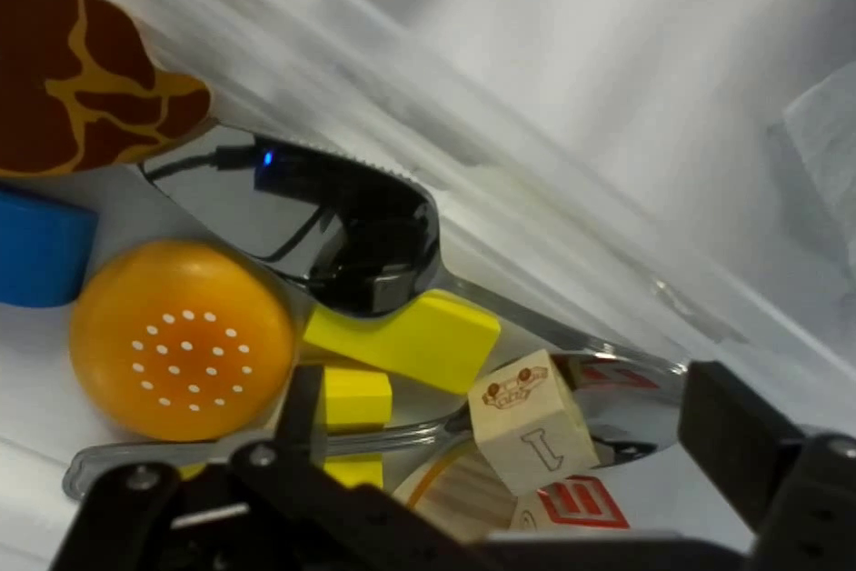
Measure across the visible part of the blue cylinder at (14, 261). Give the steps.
Physical size ≈ 3.4 cm
Edge pixels: (3, 303), (35, 193)
Size in the image = √((35 - 3)² + (303 - 193)²) = 115 px
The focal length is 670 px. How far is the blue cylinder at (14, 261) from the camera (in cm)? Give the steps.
Depth = focal length · physical size / size in the image = 670 · 3.4 / 115 = 19.8 cm
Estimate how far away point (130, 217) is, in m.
0.209
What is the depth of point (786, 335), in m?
0.263
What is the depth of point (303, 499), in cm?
9.9
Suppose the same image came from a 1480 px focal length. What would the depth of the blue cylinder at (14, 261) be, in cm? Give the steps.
Depth = focal length · physical size / size in the image = 1480 · 3.4 / 115 = 43.8 cm
